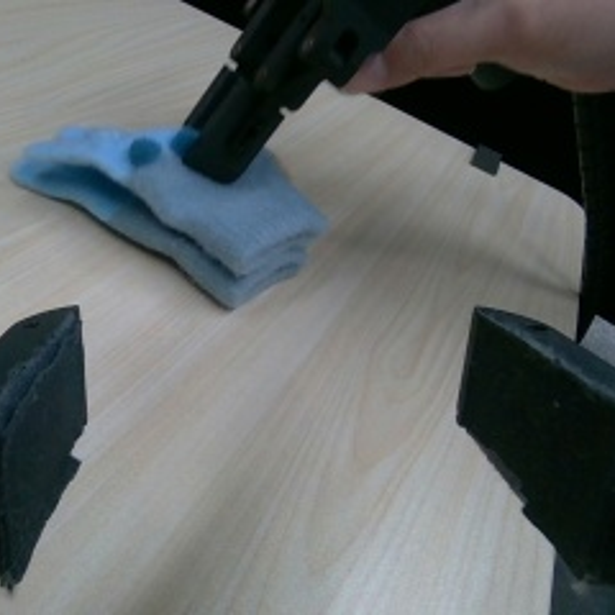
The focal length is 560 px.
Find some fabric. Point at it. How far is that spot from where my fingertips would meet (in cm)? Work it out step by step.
Where the fingertips would meet: at (273, 344), depth: about 11.4 cm
Fabric: at (234, 231), depth: about 21.5 cm
Forward = object depth - fingertip depth = 21.5 - 11.4 = 10.1 cm
Right of the fingertips: about -0.6 cm
Down from the fingertips: about -3.7 cm
Total distance = sqrt(forward^2 + right^2 + down^2) = sqrt(10.1^2 + (-0.6)^2 + (-3.7)^2) = 10.8 cm
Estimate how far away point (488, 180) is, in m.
0.405
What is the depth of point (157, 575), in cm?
14.5
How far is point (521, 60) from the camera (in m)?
0.198
